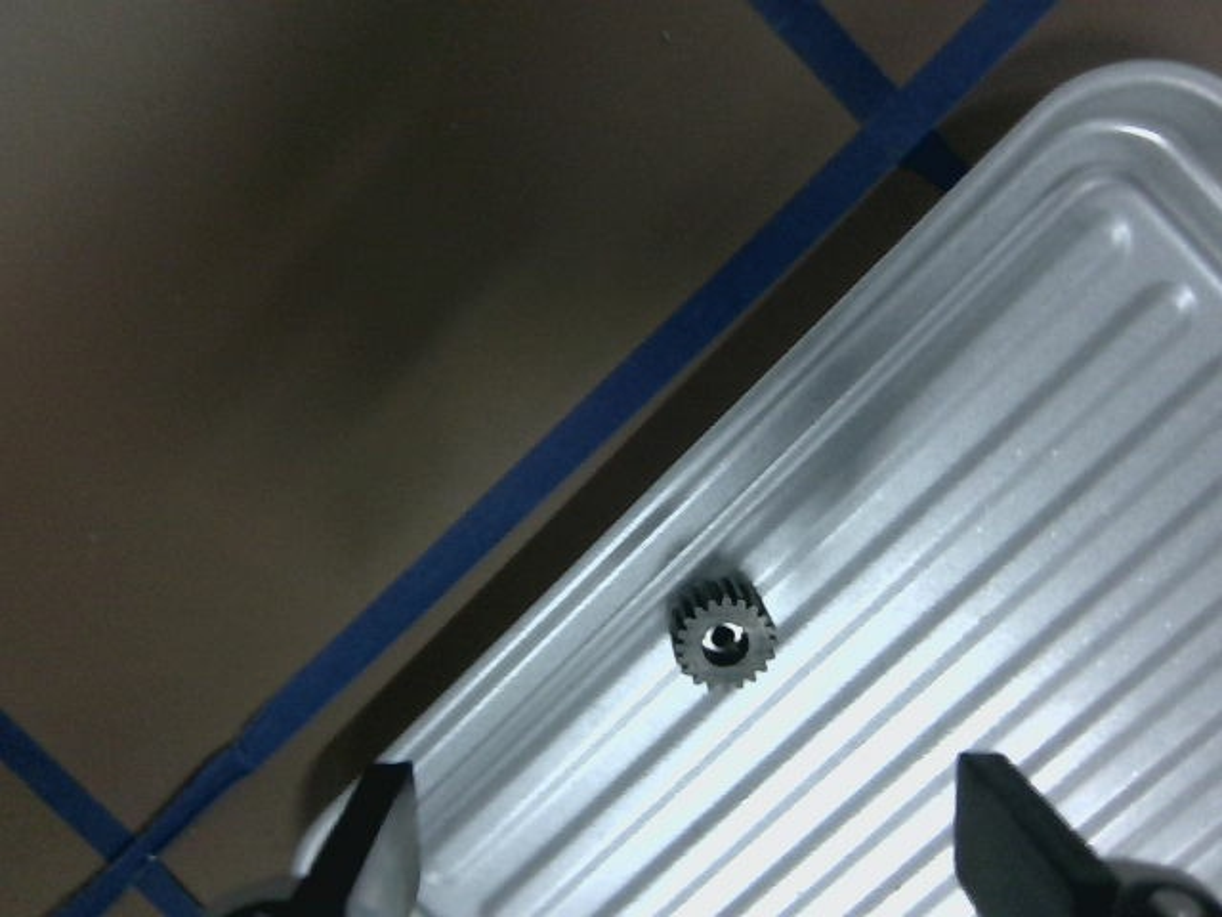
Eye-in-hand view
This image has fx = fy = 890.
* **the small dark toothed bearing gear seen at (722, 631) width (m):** 0.021
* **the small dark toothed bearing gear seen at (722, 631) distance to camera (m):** 0.191
